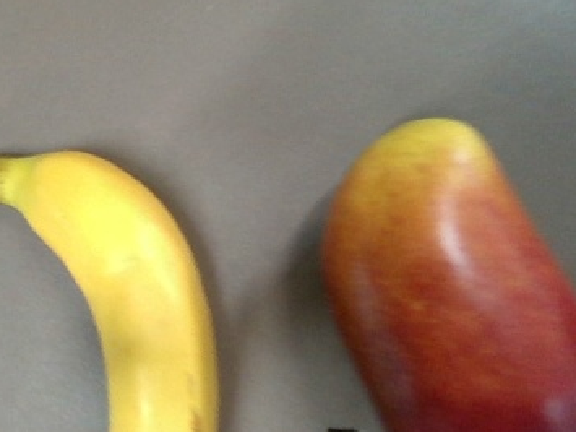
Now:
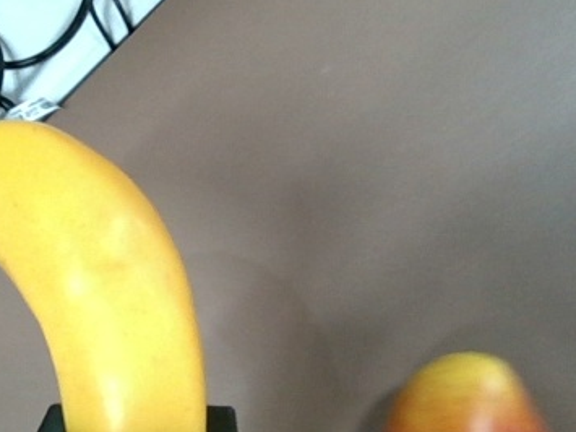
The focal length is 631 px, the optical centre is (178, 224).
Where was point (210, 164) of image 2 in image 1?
out of view
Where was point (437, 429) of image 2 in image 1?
[388, 209]
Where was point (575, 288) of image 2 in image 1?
[562, 44]
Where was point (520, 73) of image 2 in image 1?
out of view
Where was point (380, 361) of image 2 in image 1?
[322, 153]
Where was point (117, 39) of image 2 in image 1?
out of view
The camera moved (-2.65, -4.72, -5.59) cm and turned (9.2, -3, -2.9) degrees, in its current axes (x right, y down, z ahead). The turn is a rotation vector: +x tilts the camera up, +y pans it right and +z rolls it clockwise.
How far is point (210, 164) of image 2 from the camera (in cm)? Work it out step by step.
Match in image 1: out of view, so can't triangulate
Depth ≈ 31.3 cm
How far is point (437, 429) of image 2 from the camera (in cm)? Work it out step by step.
Match in image 1: (388, 209)
Lens distortion: small
Corrected for the turn = (388, 209) rotated by (-9.2, 3, 2.9) degrees = (426, 323)
Shift in y = 323 − 429 = -106 px
Pixels from centre = 323 − 224 = 99 px
Depth = (focal length × move down − pixels from centre × move ahead) ÷ shift = (631 × (-4.72) − 99 × (-5.59)) ÷ (-106) = (-2978.32 − (-553.41)) ÷ (-106) = -2424.91 ÷ (-106) = 22.9 cm
